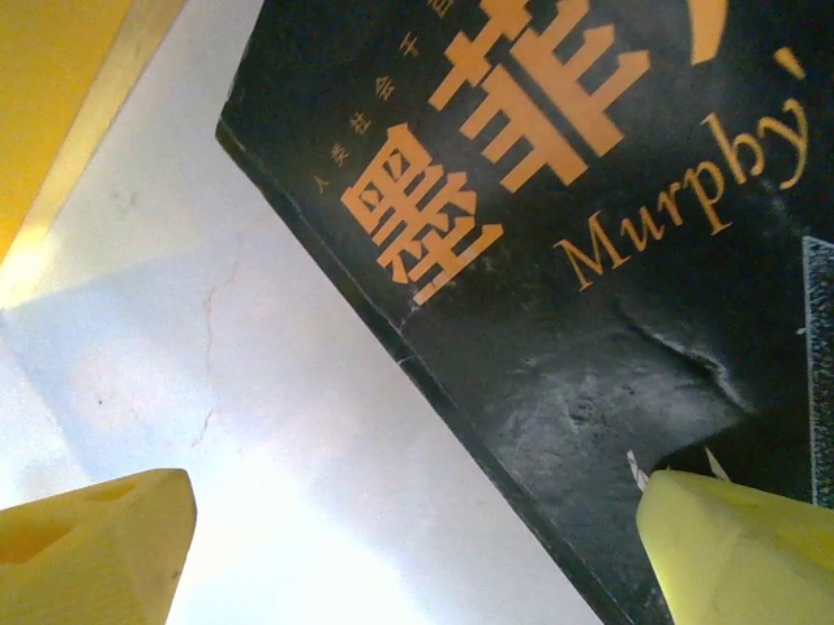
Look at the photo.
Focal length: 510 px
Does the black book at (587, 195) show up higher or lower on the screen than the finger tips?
higher

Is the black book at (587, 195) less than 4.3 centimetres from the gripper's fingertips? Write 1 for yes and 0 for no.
0

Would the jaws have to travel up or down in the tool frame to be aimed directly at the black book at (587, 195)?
up

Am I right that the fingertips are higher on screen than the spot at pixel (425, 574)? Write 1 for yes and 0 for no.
1

